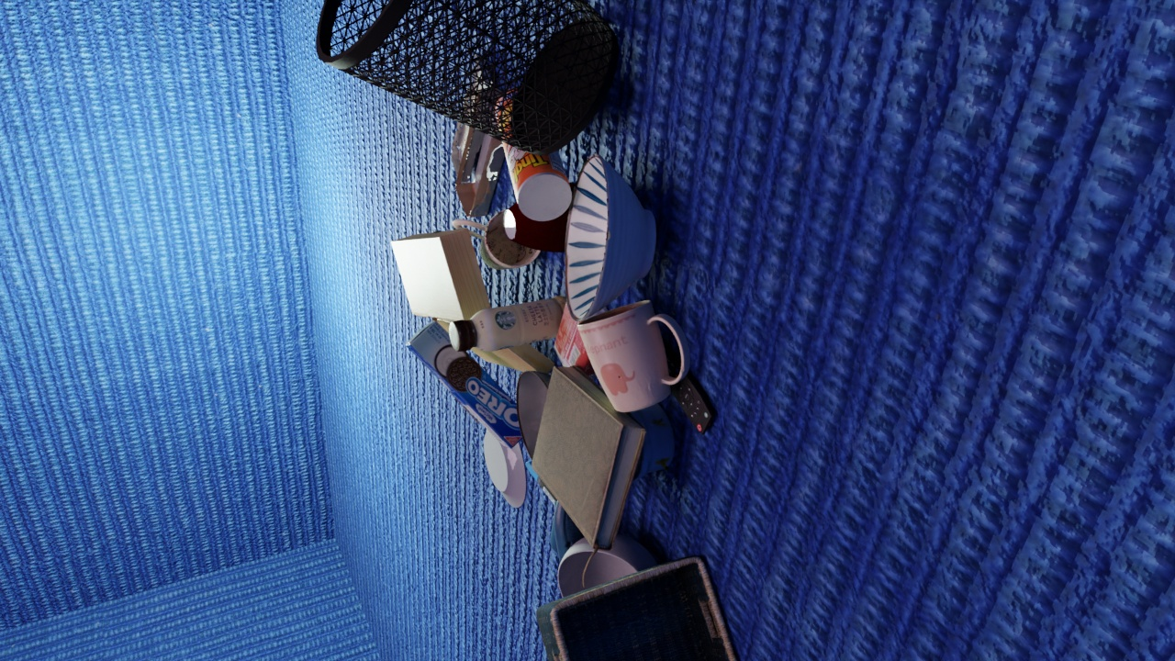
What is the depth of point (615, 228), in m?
0.863
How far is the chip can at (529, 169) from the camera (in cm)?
101.3
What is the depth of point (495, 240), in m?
1.147
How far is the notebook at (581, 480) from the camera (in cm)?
97.9
